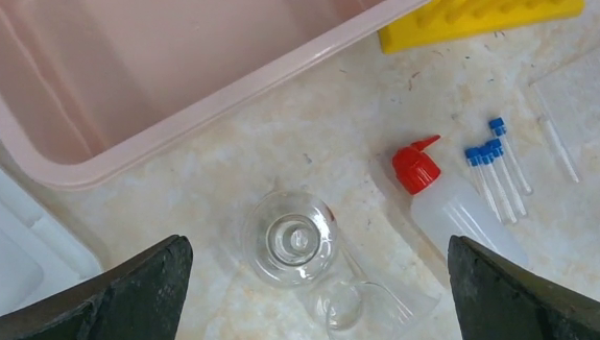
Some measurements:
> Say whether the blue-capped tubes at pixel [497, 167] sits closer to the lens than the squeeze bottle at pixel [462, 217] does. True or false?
False.
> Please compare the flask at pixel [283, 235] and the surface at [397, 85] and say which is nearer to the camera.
The flask at pixel [283, 235].
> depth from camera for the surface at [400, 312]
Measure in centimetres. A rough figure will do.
41 centimetres.
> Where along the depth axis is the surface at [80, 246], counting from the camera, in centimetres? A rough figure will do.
36 centimetres.
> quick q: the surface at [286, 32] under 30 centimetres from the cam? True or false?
False.
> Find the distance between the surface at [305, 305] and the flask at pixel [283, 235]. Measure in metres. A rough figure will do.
0.10 metres.
